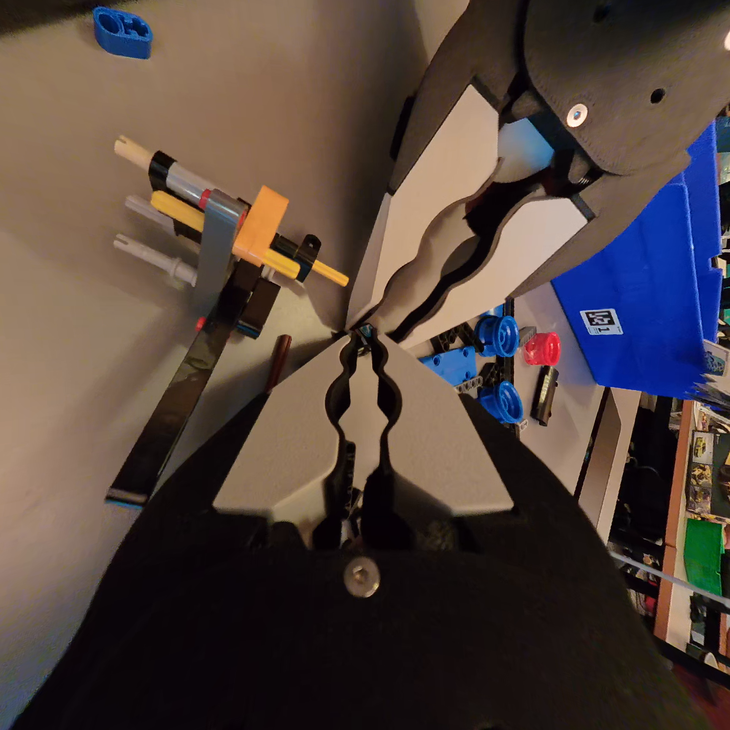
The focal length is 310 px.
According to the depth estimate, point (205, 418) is 119 mm from the camera.
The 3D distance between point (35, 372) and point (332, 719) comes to 115 mm.
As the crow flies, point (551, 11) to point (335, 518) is 198 mm.
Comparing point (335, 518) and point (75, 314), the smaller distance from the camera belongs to point (75, 314).
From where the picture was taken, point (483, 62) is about 96 mm away.
